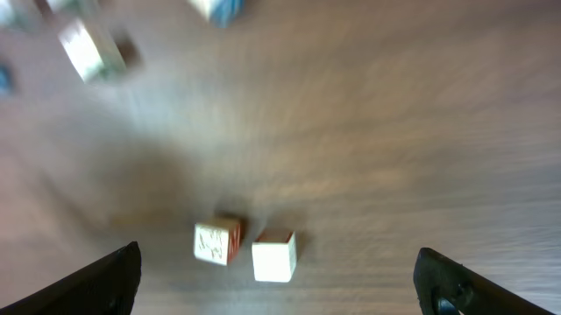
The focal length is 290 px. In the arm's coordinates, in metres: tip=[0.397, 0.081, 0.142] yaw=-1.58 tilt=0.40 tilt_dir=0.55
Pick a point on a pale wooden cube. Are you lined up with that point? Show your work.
Pale wooden cube: pixel (273, 248)
Spot straight below the gripper: (317, 182)
Offset right in the image ≈ -0.032 m
Offset up in the image ≈ -0.051 m
Image right, in the arm's axes = (cos(yaw), sin(yaw)) = (cos(-1.58), sin(-1.58)) = (-0.009, -1.000)
Image up, in the arm's axes = (-sin(yaw), cos(yaw)) = (1.000, -0.009)
Move = offset right × image right + offset up × image up = -0.032 × (-0.009, -1.000) + (-0.051) × (1.000, -0.009) = (-0.051, 0.032) m
Target = tip + move = (0.397, 0.081) + (-0.051, 0.032) = (0.346, 0.113) m
Distance to move = √((-0.051)² + 0.032²) = 0.060 m
Lined up (within 0.02 m)? 0.060 ≥ 0.02, so no
